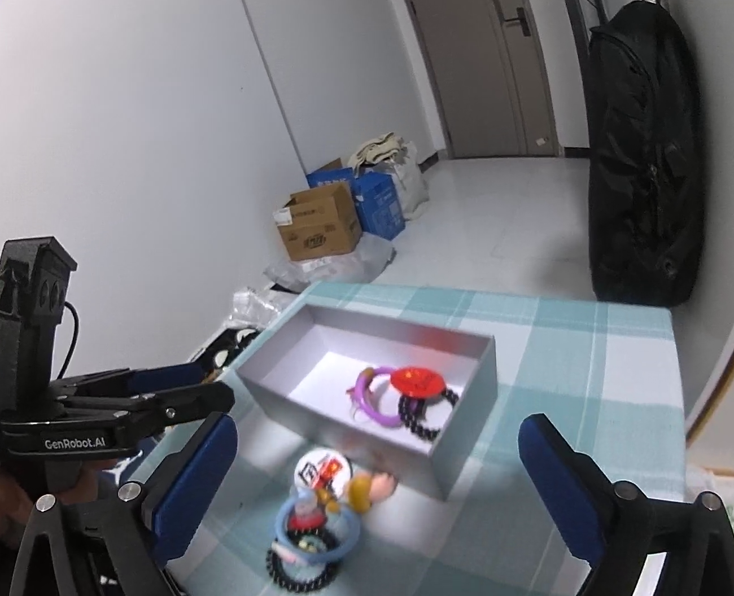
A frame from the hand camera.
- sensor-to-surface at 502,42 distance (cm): 171
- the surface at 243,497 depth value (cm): 23
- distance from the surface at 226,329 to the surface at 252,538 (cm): 107
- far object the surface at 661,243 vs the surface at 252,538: surface at 661,243
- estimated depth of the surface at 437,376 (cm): 26
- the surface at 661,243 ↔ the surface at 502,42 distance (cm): 221
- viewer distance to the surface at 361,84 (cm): 167
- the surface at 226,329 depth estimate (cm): 118
